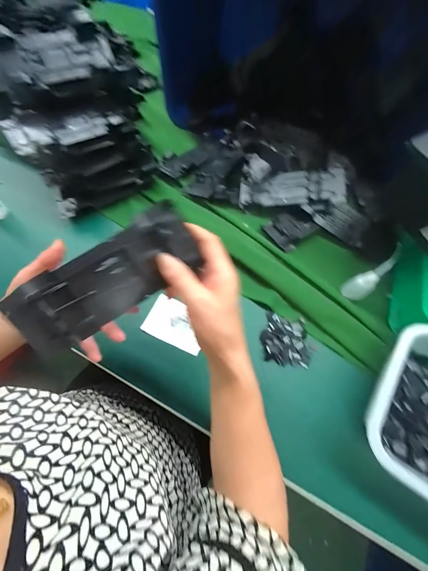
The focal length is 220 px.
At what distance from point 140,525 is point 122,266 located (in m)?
0.214

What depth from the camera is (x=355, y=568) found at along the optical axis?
793mm

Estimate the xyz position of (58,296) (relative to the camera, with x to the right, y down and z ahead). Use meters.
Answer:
(-0.145, 0.010, 0.206)

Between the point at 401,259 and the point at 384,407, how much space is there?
0.257 meters

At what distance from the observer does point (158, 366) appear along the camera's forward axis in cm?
34.6

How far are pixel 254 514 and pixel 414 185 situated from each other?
516 millimetres

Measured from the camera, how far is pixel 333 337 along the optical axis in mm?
350

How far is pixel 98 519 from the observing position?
157mm

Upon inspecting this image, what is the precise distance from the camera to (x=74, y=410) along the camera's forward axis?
0.776 feet

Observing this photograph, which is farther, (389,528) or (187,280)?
(389,528)

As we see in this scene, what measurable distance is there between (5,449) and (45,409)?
47 mm

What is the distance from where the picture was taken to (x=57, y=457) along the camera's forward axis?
0.195m

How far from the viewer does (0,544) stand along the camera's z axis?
0.424 ft

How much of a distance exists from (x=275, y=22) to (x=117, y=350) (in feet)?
2.469

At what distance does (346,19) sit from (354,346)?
0.557m

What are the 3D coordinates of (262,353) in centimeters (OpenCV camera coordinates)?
(7.8, 10.9, 35.0)

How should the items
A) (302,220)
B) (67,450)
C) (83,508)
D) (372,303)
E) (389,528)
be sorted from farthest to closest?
1. (302,220)
2. (372,303)
3. (389,528)
4. (67,450)
5. (83,508)

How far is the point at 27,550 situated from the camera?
13.3 cm

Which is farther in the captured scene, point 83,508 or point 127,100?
point 127,100

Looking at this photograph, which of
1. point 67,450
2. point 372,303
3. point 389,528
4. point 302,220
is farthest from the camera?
point 302,220

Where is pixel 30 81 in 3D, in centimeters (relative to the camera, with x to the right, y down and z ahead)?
(-30.1, -33.5, 36.2)

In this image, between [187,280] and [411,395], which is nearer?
[187,280]

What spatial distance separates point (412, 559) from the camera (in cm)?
25.2
